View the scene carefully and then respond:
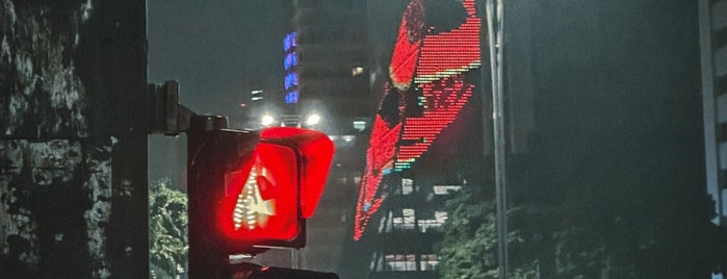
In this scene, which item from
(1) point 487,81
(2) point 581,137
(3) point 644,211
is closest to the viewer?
(3) point 644,211

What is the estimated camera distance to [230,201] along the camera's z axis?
136 inches

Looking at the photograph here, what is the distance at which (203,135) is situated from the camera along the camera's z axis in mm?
3475

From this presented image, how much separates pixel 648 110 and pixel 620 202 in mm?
11903

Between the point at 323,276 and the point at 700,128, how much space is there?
6342cm

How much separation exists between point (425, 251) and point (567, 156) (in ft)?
72.7

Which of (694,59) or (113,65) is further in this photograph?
(694,59)

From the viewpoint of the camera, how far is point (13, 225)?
10.0 feet

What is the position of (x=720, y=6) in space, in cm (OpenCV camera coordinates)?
(1994, -741, 6750)

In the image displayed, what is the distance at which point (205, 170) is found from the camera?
342 cm

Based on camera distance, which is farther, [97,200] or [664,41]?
[664,41]

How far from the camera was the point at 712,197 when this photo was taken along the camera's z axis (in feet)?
183

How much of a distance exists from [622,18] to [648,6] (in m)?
1.51

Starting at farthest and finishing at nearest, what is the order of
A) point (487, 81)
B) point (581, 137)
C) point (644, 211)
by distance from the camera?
point (487, 81), point (581, 137), point (644, 211)

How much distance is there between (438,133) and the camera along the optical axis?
2250 inches

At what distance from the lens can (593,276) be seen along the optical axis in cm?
4334

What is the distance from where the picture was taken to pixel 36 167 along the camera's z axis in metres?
3.07

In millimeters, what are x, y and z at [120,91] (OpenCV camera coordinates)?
(-637, -126, 3158)

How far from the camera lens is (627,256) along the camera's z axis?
44.2 meters

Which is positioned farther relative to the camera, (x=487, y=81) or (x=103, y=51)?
(x=487, y=81)

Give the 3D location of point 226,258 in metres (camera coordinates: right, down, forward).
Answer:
(-0.39, 0.34, 3.45)

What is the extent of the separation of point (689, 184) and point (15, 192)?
5607 cm

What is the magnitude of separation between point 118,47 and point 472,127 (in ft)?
210
